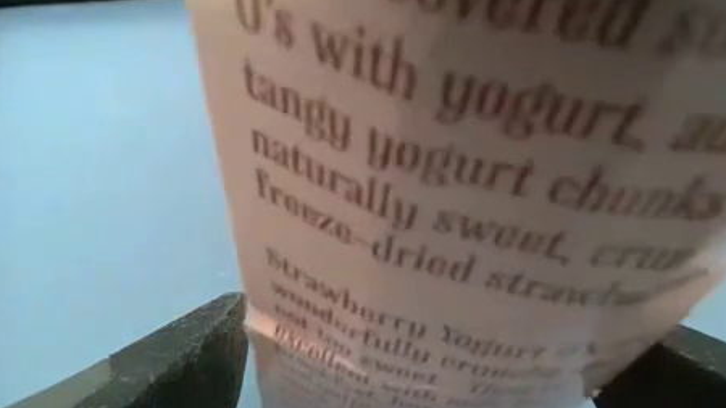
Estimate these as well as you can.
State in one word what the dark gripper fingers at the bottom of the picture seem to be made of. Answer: Rubber
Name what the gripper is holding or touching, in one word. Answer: Package
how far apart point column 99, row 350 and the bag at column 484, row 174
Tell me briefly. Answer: Somewhere around 4.9 inches.
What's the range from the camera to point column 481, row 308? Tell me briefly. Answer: Close to 2.4 inches.
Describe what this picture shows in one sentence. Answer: A pale pinkish package printed with text about yogurt and freeze-dried strawberries is seen up close between dark gripper fingers, against a plain light blue background.
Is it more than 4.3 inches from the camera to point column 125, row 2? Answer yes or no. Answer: Yes
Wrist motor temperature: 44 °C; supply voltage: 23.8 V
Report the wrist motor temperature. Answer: 44 °C
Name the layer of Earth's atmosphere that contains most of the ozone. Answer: The stratosphere
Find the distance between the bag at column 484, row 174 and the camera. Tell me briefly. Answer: Approximately 1.8 inches.
